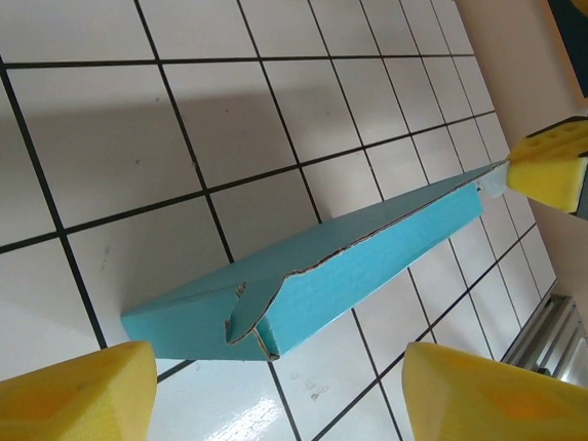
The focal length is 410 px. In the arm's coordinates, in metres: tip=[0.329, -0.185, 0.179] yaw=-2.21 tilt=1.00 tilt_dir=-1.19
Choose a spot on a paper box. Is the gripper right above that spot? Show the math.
Paper box: at (257, 308)
Spot straight below the gripper: (81, 357)
Error right in the image ≈ 0.017 m
Error up in the image ≈ 0.016 m
Image right, in the arm's axes = (cos(yaw), sin(yaw)) = (cos(-2.21), sin(-2.21)) = (-0.597, -0.803)
Image up, in the arm's axes = (-sin(yaw), cos(yaw)) = (0.803, -0.597)
Move = error right · image right + error up · image up = 0.017 · (-0.597, -0.803) + 0.016 · (0.803, -0.597) = (0.003, -0.023) m
Target = tip + move = (0.329, -0.185) + (0.003, -0.023) = (0.332, -0.208) m
Distance to move = √(0.003² + (-0.023)²) = 0.023 m
Lined up (within 0.02 m)? 0.023 ≥ 0.02, so no
